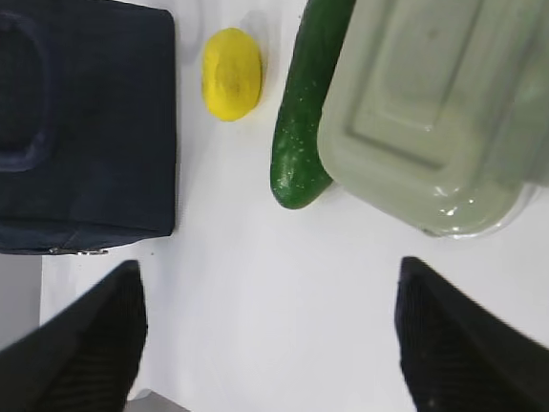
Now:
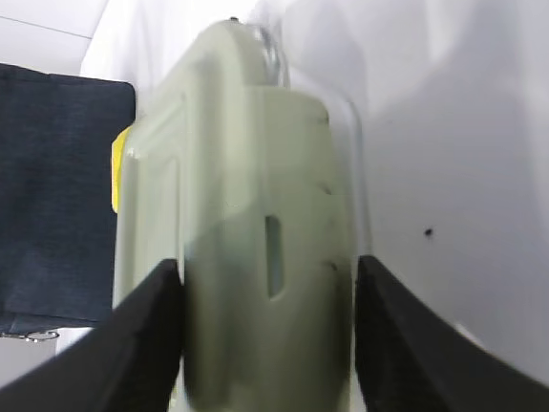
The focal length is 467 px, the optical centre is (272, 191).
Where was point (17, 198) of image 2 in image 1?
[85, 110]
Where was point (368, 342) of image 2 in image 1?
on the gripper
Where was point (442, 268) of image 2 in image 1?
out of view
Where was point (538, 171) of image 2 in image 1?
out of view
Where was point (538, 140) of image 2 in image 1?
out of view
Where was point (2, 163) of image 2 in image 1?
[70, 75]
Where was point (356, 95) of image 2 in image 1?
out of view
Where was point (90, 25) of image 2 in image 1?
out of view
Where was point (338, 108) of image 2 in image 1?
out of view
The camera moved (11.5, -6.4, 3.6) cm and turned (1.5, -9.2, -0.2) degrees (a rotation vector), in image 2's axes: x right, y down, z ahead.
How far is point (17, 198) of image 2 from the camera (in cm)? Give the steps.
In image 1: (85, 110)
Lens distortion: small
With the camera's turn undone = (85, 110) rotated by (-1.5, 9.2, 0.2) degrees = (168, 126)
Disparity in x = 168 − 17 = 151 px
Pixels from centre = 168 − 272 = -104 px
Depth = (focal length × move right − pixels from centre × move ahead) ÷ disparity = (467 × 11.5 − (-104) × 3.6) ÷ 151 = (5370.5 − (-374.4)) ÷ 151 = 5744.9 ÷ 151 = 38.0 cm
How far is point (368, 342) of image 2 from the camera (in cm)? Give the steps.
In image 1: it moves with the camera, so can't triangulate
Depth ≈ 10.4 cm
